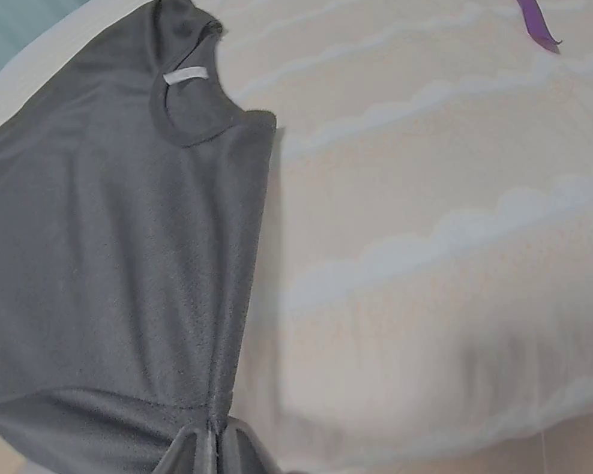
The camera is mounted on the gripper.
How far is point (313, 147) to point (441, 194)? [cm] About 6.4 centimeters
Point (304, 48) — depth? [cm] About 21.2 centimeters
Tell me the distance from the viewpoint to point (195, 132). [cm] About 17.4 centimeters
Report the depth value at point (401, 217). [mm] About 127 millimeters
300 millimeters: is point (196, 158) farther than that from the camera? No
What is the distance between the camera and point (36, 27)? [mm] About 1117 millimeters
